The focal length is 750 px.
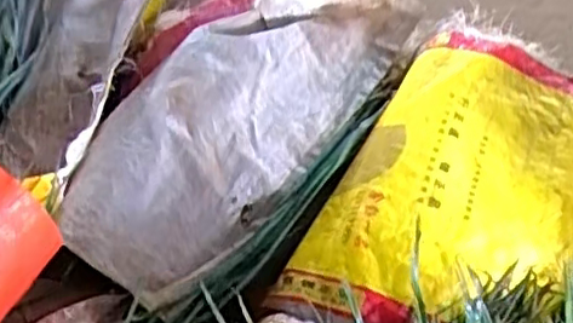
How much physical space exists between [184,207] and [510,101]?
0.428m

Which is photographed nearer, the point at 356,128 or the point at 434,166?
the point at 434,166

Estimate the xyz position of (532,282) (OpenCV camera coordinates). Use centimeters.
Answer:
(26.1, 12.9, 79.1)

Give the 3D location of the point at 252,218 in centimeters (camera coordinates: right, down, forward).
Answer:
(-3.7, 6.2, 81.4)

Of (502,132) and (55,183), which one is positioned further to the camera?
(502,132)

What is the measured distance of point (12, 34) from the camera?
92.0cm

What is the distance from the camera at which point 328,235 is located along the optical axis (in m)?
0.785

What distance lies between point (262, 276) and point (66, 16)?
48.3 cm

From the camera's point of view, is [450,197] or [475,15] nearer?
[450,197]

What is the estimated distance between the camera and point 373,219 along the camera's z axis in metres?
0.788

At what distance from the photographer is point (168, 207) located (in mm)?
817

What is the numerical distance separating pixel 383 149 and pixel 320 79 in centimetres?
19.1

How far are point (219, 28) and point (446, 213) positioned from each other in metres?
0.402

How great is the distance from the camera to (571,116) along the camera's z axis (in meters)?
0.927

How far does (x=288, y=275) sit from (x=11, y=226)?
282 millimetres

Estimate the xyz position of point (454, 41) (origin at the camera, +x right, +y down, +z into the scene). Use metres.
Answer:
(0.227, -0.162, 1.003)

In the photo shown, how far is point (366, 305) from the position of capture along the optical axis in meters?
0.745

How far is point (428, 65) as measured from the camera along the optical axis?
38.45 inches

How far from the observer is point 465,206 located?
2.651ft

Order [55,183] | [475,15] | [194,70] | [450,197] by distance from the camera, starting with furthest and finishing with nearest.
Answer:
[475,15] → [194,70] → [450,197] → [55,183]

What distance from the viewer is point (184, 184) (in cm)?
81.9

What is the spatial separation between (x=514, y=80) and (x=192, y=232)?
0.460m

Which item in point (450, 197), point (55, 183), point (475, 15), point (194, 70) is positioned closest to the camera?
point (55, 183)
